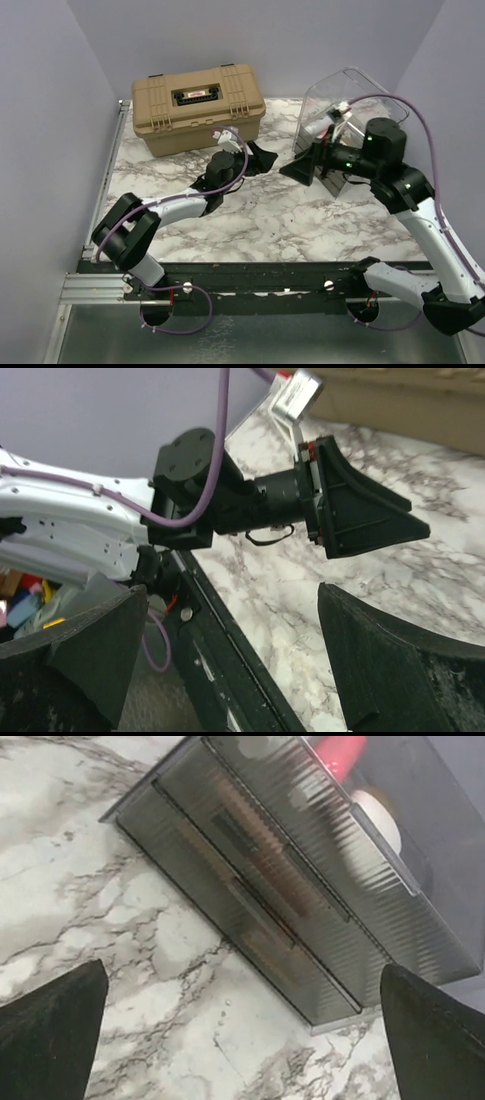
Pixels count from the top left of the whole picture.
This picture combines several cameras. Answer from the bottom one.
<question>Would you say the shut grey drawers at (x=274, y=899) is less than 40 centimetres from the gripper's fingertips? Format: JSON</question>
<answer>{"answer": true}</answer>
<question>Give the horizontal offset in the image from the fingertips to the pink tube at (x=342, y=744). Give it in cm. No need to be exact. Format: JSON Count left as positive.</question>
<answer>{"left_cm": -6}</answer>
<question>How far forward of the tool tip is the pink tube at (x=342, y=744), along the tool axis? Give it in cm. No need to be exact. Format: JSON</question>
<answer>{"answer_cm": 25}</answer>
